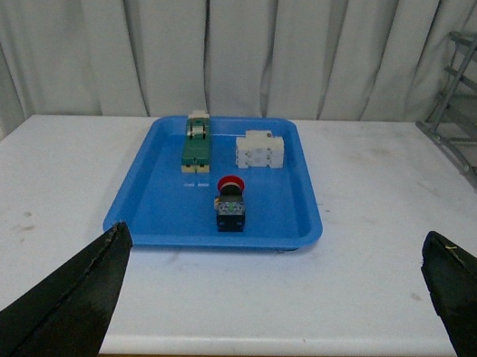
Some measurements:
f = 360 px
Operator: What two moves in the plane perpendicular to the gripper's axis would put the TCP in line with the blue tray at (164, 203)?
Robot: Left 4.4 inches; down 9.9 inches.
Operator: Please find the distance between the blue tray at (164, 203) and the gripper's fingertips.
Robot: About 16.9 inches.
